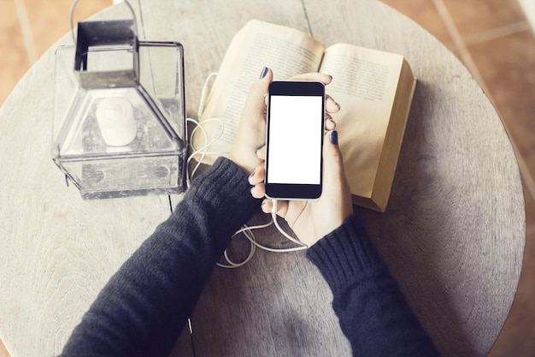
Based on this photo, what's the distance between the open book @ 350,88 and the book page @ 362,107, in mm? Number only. 29
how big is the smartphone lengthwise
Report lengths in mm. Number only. 133
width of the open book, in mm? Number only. 238
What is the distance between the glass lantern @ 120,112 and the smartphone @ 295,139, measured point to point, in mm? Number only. 199
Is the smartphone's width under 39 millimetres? No.
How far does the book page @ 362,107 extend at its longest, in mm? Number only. 183
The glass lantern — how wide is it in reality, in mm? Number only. 182
